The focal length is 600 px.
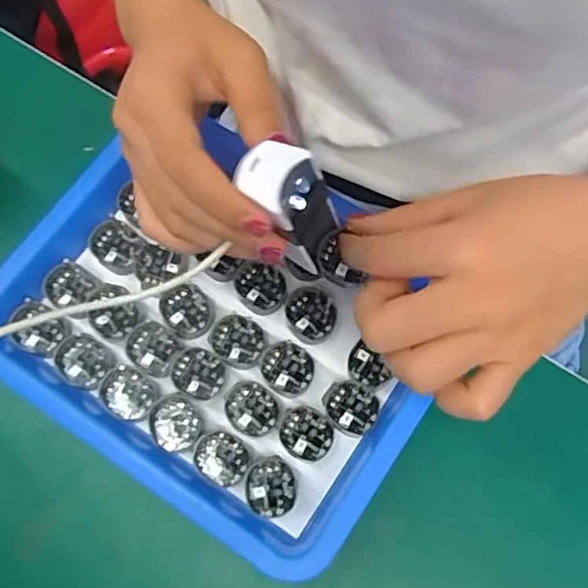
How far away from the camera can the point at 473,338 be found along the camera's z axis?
0.23 meters

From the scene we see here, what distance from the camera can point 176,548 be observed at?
285 millimetres

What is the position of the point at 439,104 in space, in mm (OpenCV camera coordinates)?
(59, -76, 246)

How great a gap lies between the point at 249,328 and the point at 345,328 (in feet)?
0.17

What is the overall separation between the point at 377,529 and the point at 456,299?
13.6 centimetres

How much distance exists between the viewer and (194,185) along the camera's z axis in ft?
0.77

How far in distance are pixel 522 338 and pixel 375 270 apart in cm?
6.6

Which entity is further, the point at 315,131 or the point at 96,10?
the point at 96,10

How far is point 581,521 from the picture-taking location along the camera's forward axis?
0.949 feet

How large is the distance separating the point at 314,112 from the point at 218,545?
212 millimetres

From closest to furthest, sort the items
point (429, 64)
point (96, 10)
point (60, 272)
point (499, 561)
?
point (429, 64)
point (499, 561)
point (60, 272)
point (96, 10)

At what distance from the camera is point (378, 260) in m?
0.26

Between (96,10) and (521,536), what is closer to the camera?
(521,536)

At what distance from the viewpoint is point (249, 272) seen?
327 millimetres

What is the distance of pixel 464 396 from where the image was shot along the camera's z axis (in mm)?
236

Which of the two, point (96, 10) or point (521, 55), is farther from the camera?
point (96, 10)

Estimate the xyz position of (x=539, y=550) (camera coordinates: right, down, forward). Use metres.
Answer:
(0.121, 0.126, 0.284)

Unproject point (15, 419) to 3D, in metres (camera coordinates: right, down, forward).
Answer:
(-0.146, 0.067, 0.318)

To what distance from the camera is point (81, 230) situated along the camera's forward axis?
1.098 ft

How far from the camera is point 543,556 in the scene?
0.28 metres

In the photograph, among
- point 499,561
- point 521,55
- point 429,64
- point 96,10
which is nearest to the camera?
point 521,55

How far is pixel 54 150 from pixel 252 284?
286 millimetres

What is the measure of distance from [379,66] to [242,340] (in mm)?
148
